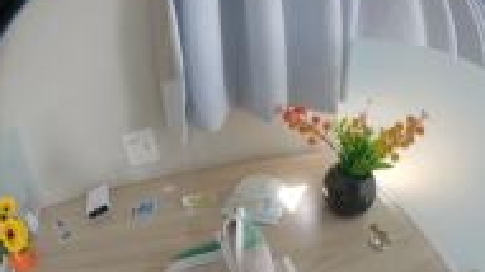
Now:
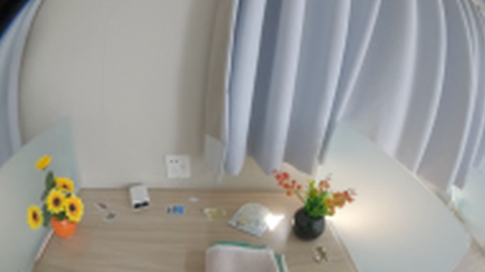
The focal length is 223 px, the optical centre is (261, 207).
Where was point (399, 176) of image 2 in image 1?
[480, 83]
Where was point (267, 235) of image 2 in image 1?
[287, 220]
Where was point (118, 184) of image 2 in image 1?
[79, 191]
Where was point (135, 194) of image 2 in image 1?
[93, 199]
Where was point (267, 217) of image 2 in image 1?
[282, 192]
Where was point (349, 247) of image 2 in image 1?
[415, 217]
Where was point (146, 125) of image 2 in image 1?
[89, 104]
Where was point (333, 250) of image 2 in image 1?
[393, 225]
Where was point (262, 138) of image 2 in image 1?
[248, 68]
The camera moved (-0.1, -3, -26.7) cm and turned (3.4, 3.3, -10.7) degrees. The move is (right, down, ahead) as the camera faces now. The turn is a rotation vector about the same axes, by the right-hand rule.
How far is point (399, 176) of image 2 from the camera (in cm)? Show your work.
Match in image 1: (480, 83)
Lens distortion: too large to triangulate
Estimated depth ≈ 41.3 cm
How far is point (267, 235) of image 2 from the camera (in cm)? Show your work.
Match in image 1: (287, 220)
Lens distortion: small
Without the rotation = (287, 220) rotated by (-3.4, -3.3, 10.7) degrees = (270, 237)
Shift in x = 270 - 267 = 3 px, too small to triangulate
Estimated depth ≈ 66.1 cm
